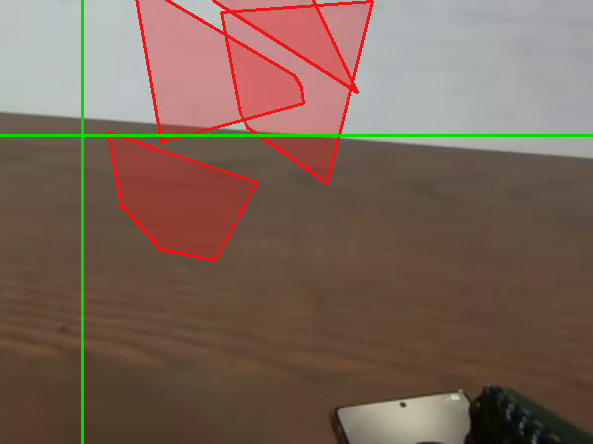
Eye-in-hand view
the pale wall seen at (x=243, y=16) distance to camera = 55 centimetres.
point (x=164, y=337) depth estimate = 33 centimetres.
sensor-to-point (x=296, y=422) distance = 29 centimetres.
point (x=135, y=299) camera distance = 36 centimetres.
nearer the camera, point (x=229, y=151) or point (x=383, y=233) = Point (x=383, y=233).
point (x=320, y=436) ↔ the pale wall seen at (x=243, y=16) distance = 42 centimetres.
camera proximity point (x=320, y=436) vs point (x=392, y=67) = Point (x=320, y=436).
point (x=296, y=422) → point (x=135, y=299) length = 13 centimetres.
